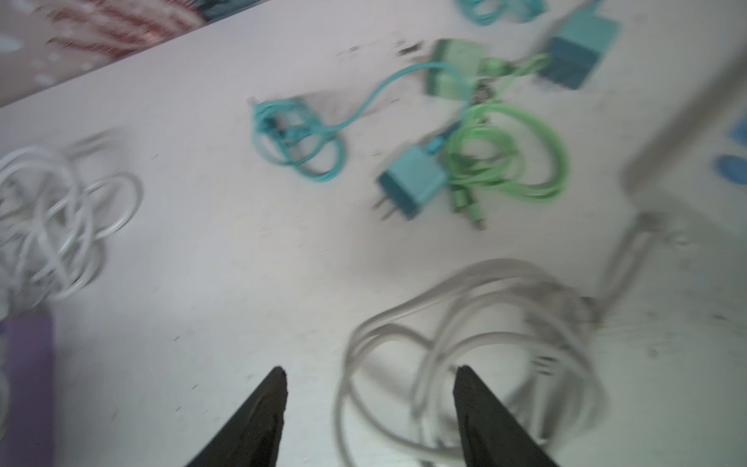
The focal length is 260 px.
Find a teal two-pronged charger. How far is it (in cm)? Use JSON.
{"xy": [412, 187], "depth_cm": 20.8}
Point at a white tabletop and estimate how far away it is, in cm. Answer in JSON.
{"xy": [242, 250], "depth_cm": 25.6}
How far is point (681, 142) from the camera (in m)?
0.20
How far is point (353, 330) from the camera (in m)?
0.22
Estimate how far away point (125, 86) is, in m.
0.35
